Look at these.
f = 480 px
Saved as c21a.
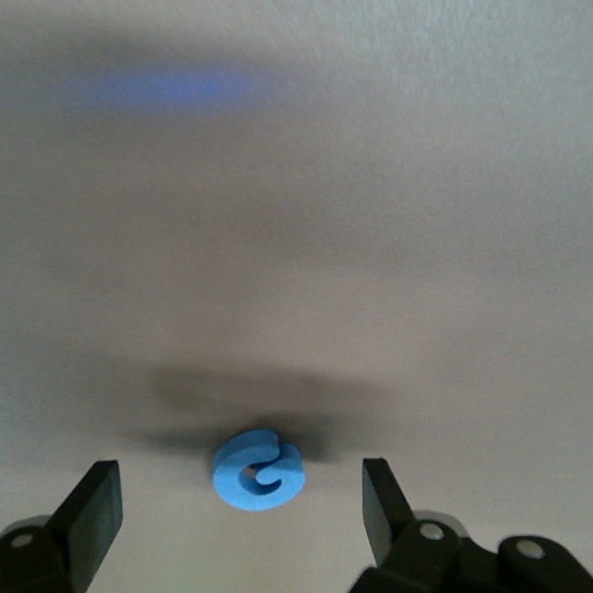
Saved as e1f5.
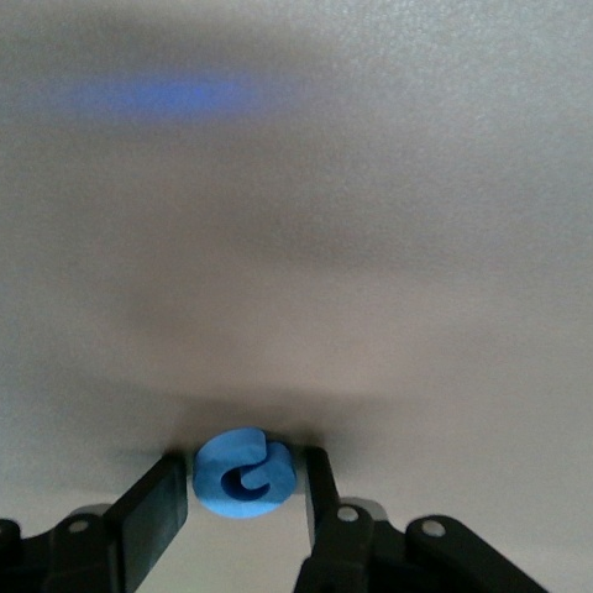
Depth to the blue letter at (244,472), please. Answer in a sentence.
The camera is separated from the blue letter at (244,472) by 14.5 centimetres.
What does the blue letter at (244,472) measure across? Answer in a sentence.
To fit around the blue letter at (244,472), the fingers should spread 3.1 centimetres.
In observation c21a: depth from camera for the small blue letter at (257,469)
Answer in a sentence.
From where the picture was taken, the small blue letter at (257,469) is about 16.7 centimetres away.
